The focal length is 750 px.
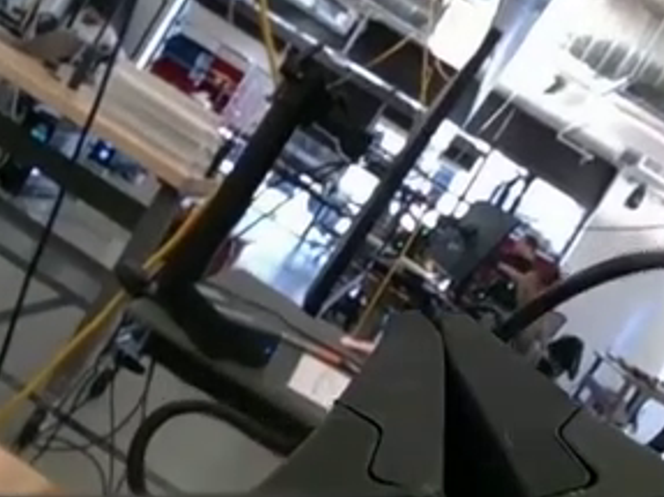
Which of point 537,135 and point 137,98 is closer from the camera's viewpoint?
point 137,98

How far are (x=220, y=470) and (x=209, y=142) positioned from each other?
1.446 m

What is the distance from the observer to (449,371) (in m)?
0.085

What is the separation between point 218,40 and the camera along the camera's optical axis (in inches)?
193.43

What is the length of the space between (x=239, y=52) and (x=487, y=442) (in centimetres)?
502.9

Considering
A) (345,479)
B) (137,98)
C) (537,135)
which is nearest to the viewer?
(345,479)

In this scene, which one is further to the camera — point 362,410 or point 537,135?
point 537,135

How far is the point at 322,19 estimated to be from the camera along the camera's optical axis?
5264 mm

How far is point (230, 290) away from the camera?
115.7cm

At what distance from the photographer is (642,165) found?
477.7 centimetres

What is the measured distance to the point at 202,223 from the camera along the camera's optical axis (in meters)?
1.091

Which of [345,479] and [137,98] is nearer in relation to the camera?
[345,479]

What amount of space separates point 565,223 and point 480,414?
5040 mm

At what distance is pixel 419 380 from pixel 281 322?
108.0 cm

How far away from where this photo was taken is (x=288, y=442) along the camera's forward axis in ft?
3.318

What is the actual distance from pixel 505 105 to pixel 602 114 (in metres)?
0.637

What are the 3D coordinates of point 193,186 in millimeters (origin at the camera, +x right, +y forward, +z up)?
(-423, 2321, 193)

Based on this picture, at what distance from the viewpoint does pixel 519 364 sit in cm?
8.4

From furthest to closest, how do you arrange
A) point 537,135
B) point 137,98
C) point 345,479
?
point 537,135, point 137,98, point 345,479

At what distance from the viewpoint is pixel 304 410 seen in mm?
1029

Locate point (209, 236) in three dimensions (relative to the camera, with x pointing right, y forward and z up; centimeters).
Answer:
(-17.4, 108.7, 1.7)

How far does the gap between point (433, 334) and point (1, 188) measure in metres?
3.912

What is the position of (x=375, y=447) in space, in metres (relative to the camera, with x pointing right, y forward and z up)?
(0.004, 0.066, -0.017)
